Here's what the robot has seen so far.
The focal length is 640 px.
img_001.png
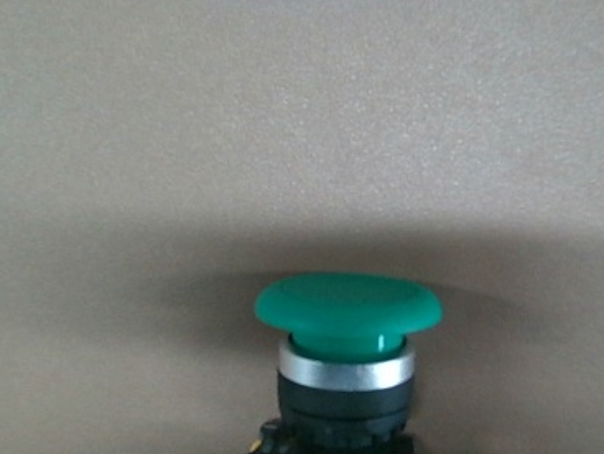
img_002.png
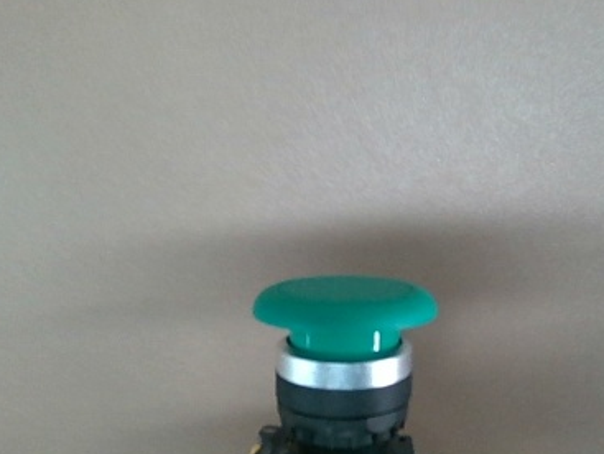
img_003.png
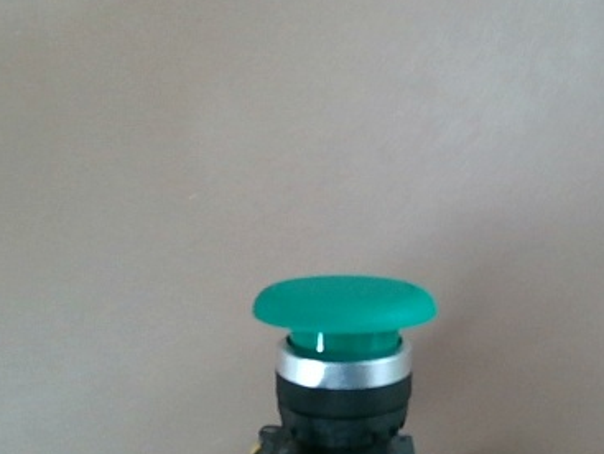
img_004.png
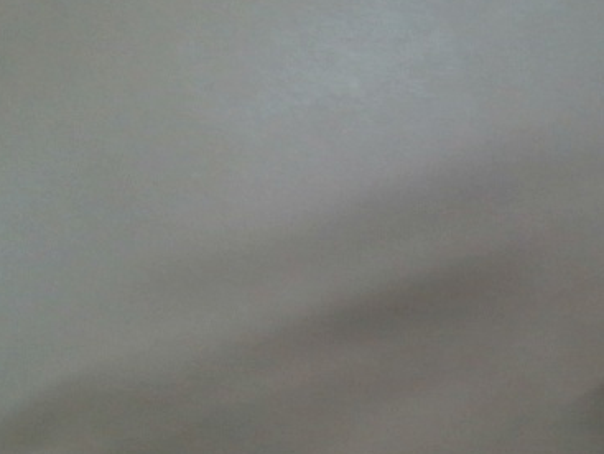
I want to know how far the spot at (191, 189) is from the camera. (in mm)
From the lens, the spot at (191, 189) is about 508 mm away.
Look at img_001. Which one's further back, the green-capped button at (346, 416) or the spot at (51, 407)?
Measured from the camera, the farther of the green-capped button at (346, 416) and the spot at (51, 407) is the spot at (51, 407).
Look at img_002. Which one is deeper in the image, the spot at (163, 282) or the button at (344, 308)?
Of the button at (344, 308) and the spot at (163, 282), the more remote from the camera is the spot at (163, 282).
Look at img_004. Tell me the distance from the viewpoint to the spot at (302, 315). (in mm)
Along the camera's viewing axis, the spot at (302, 315) is 512 mm out.
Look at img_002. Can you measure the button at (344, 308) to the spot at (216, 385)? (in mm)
The real-world distance between the button at (344, 308) and the spot at (216, 385) is approximately 125 mm.
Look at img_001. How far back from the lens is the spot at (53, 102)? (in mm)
The spot at (53, 102) lies at roughly 166 mm from the camera.
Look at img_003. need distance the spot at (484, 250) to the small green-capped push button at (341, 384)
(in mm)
Between the spot at (484, 250) and the small green-capped push button at (341, 384), the distance is 277 mm.
